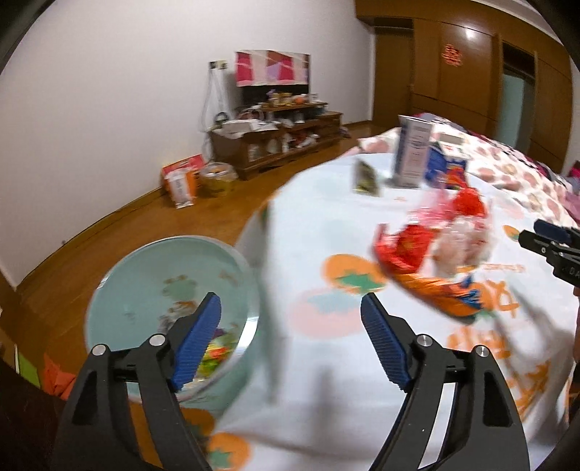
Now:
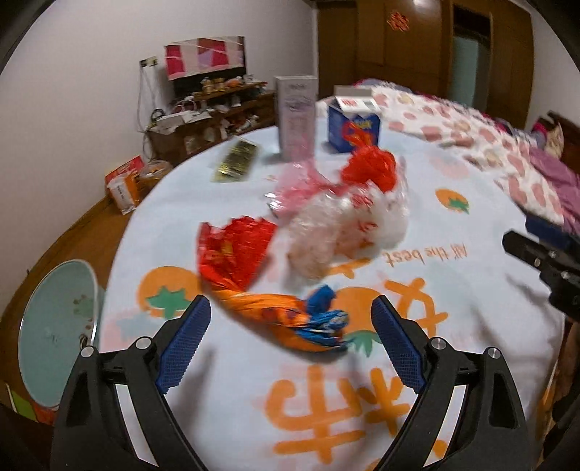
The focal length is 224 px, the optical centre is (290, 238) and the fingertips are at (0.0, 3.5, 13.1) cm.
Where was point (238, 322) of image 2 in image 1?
[416, 297]
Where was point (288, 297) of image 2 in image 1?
[449, 281]
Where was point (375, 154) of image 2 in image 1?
[475, 194]
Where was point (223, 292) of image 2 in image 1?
[408, 275]
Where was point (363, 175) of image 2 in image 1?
[468, 208]
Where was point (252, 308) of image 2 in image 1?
[433, 286]
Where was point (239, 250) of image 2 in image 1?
[415, 247]
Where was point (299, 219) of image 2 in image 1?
[452, 231]
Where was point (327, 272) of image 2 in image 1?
[456, 271]
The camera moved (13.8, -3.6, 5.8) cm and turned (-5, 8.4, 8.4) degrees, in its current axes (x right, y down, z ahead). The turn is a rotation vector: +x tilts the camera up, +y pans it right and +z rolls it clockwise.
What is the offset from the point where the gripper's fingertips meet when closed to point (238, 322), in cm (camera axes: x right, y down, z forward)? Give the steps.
Match in image 1: (416, 297)
Lens distortion: too large to triangulate
Depth by eye ~ 14.9 cm
Right of the camera ~ -3.7 cm
Down from the camera ~ 6.1 cm
From the fingertips = (right, down, depth) - fingertips = (-3.7, 6.1, 14.9) - (0.0, 3.5, 13.1) = (-3.7, 2.6, 1.8) cm
Between the fingers? no
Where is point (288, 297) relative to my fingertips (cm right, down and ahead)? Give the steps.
Match in image 1: (449, 281)
Lens distortion: too large to triangulate
Depth by eye ~ 14.7 cm
Right of the camera = (x - centre x) * depth / focal length = (288 - 290) * 14.7 / 224 = -0.1 cm
Down from the camera = (y - centre y) * depth / focal length = (297 - 238) * 14.7 / 224 = 3.9 cm
From the fingertips = (right, down, depth) - fingertips = (-0.1, 3.9, 14.7) - (0.0, 3.5, 13.1) = (-0.1, 0.4, 1.6) cm
Between the fingers? maybe
